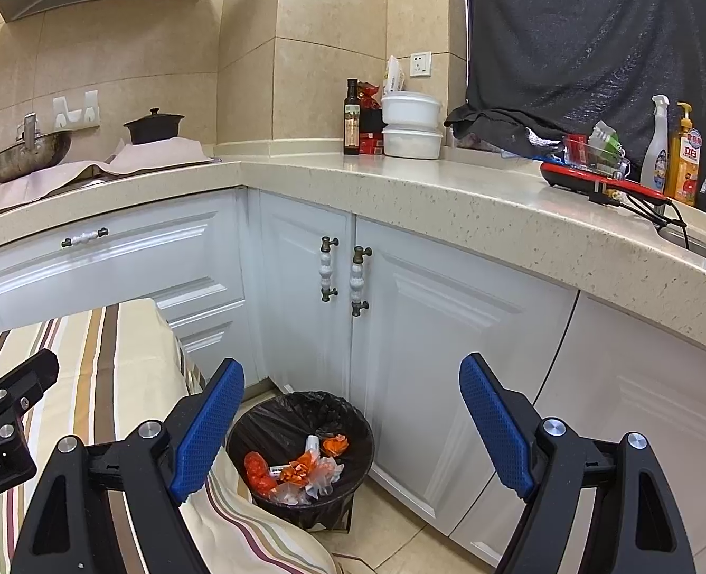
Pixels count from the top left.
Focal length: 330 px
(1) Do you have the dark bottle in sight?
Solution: yes
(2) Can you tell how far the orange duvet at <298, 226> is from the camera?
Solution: This image doesn't seem to have an orange duvet in it.
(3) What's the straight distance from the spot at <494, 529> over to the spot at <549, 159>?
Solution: About 34.7 in.
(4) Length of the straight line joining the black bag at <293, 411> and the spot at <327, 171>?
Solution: That's roughly 18.9 in.
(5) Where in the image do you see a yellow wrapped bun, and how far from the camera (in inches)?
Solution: No yellow wrapped bun in view, so I can't say.
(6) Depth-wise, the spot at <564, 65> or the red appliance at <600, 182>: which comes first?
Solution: The red appliance at <600, 182> is closer.
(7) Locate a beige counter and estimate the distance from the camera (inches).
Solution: <452, 192>, 12.9 in
